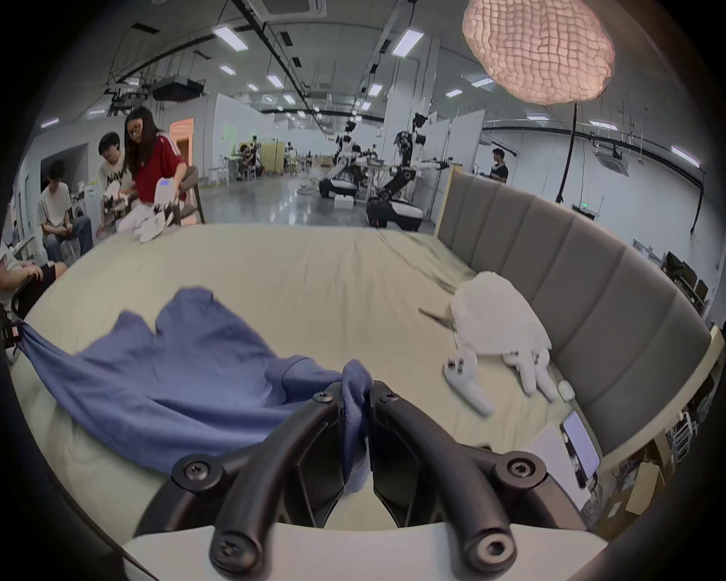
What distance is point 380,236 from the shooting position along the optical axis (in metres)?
0.905

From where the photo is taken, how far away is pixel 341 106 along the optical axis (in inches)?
207.69

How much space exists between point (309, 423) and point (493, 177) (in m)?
4.270

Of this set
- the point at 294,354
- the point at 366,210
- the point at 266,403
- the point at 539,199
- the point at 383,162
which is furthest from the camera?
the point at 383,162

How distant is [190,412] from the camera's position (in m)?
0.192

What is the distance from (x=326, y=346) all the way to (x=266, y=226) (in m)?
0.699

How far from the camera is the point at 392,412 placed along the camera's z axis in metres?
0.073

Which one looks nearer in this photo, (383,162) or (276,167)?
(383,162)

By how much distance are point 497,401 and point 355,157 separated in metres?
4.174

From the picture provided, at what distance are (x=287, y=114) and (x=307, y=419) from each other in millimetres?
8017

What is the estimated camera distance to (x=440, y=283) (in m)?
0.629

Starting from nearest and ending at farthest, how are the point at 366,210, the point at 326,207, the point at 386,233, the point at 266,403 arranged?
the point at 266,403
the point at 386,233
the point at 366,210
the point at 326,207

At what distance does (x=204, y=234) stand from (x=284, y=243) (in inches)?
15.04

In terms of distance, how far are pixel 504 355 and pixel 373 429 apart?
455mm

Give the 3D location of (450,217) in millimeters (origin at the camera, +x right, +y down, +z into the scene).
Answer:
(398, -335, 896)

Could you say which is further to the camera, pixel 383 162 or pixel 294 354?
pixel 383 162

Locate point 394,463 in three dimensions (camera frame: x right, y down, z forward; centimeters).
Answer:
(1.2, 6.8, 6.6)

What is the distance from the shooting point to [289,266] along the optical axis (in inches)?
23.27

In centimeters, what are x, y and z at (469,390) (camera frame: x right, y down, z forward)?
(18.0, 16.9, 31.2)

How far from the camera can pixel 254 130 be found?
4.993m

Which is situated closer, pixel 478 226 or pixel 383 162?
pixel 478 226

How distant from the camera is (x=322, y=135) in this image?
561.3cm

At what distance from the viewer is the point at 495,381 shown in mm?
354
